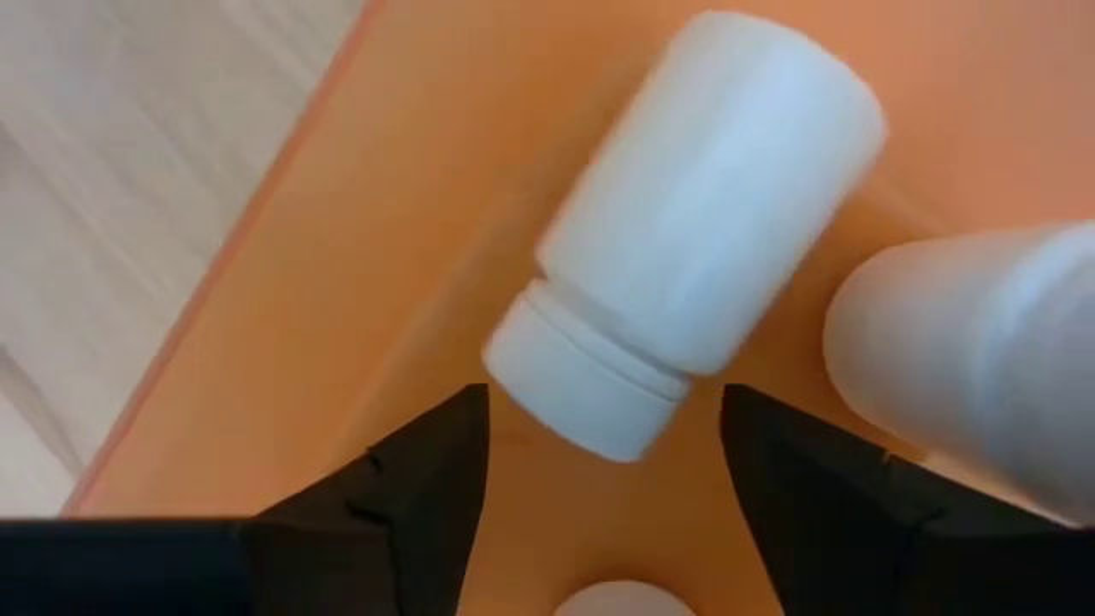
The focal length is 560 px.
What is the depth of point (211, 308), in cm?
14.8
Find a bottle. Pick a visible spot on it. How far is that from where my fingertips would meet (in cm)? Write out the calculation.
Where the fingertips would meet: at (603, 405), depth: about 10.9 cm
Bottle: at (743, 144), depth: about 8.7 cm
Forward = object depth - fingertip depth = 8.7 - 10.9 = -2.2 cm
Right of the fingertips: about 2.0 cm
Down from the fingertips: about -4.5 cm
Total distance = sqrt(forward^2 + right^2 + down^2) = sqrt((-2.2)^2 + 2.0^2 + (-4.5)^2) = 5.4 cm
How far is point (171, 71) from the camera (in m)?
0.15
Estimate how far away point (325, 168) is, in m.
0.14
